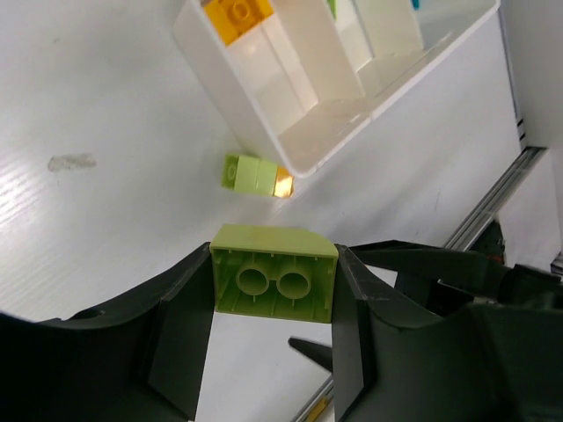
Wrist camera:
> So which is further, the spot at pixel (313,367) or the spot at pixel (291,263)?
the spot at pixel (313,367)
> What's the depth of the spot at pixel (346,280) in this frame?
10.2 centimeters
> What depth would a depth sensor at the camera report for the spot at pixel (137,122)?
26.9 centimeters
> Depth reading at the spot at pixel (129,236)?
28.3 centimeters
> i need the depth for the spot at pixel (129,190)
27.6 centimeters
